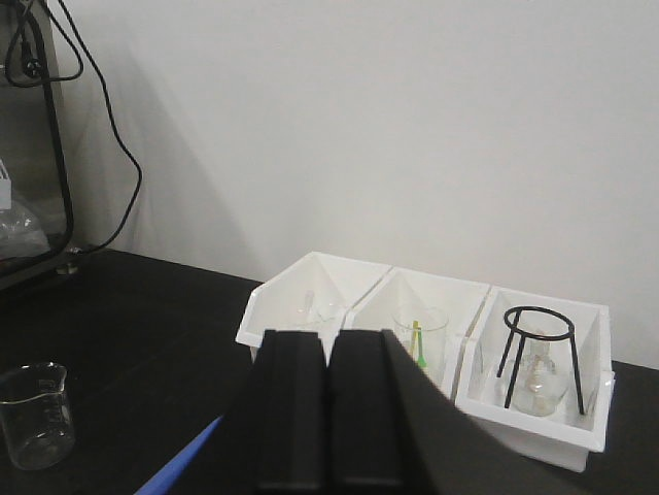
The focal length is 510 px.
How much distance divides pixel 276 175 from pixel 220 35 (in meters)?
0.276

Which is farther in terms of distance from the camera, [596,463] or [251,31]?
[251,31]

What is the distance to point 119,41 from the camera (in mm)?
1069

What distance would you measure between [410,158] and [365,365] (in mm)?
771

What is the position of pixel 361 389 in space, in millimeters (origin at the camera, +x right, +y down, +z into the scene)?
(6, 28, 94)

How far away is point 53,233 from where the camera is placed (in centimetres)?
109.3

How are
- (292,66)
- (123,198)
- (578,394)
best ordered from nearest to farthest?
(578,394)
(292,66)
(123,198)

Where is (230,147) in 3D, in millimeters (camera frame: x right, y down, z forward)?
(-194, -175, 1017)

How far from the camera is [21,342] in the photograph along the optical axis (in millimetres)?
854

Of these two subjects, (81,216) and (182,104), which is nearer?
(182,104)

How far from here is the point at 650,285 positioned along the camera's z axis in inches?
28.94

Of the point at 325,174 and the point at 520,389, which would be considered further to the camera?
the point at 325,174

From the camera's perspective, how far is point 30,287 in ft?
3.480

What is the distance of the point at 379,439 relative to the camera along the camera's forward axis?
0.266ft

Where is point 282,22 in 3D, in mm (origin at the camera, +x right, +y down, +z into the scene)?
(-77, -369, 883)

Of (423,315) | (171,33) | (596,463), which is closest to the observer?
(596,463)

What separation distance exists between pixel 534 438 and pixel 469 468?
1.925ft

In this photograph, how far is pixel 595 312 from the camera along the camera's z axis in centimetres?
70.9

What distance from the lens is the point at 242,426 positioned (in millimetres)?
83

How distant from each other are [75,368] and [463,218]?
64.8 centimetres

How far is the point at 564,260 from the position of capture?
78.0cm

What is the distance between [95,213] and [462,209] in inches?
35.78

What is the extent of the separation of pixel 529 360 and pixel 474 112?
371mm
